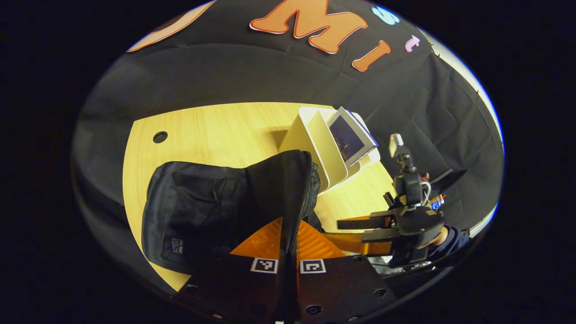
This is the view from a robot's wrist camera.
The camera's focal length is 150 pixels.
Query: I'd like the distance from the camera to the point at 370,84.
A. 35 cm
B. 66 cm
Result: B
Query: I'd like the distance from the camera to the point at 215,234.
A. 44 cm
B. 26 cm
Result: B
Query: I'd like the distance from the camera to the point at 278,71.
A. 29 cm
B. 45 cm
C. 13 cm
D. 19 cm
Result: B
